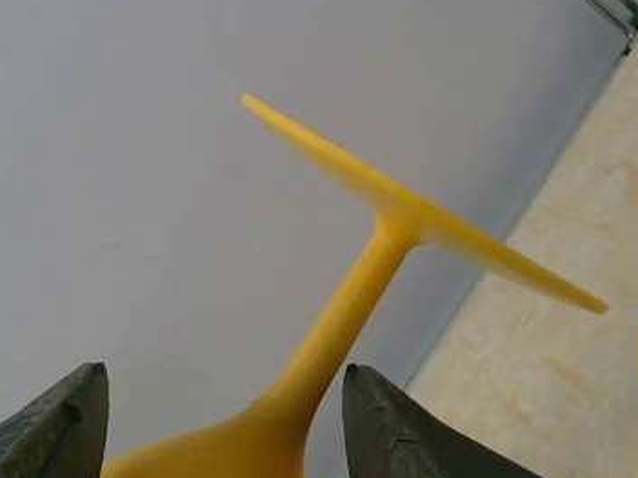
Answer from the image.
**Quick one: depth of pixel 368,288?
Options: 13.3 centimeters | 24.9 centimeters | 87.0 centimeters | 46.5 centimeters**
13.3 centimeters

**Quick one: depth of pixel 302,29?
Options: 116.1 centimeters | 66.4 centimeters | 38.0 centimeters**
66.4 centimeters

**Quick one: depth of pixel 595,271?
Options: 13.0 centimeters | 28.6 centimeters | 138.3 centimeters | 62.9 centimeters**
62.9 centimeters

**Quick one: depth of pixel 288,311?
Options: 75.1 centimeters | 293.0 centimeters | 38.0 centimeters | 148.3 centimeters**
75.1 centimeters

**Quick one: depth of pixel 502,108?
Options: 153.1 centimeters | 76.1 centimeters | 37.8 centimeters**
76.1 centimeters

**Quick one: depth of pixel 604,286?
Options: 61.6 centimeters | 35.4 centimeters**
61.6 centimeters

